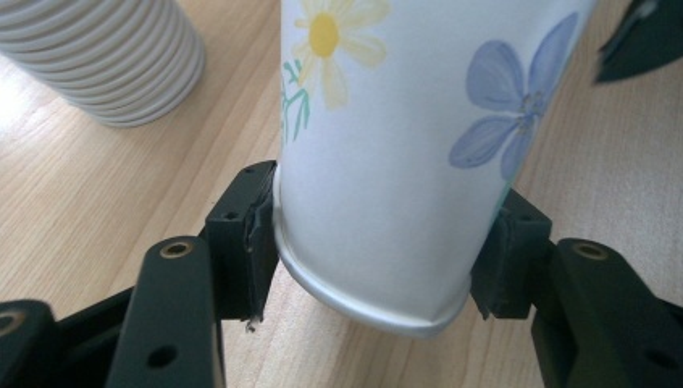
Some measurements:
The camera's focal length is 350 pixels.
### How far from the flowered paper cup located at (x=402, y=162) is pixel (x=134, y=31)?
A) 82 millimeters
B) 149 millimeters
B

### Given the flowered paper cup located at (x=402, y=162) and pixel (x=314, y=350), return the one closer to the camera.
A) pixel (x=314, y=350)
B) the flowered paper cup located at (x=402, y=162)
B

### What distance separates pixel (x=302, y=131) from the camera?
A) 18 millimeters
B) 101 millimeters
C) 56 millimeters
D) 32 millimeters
C

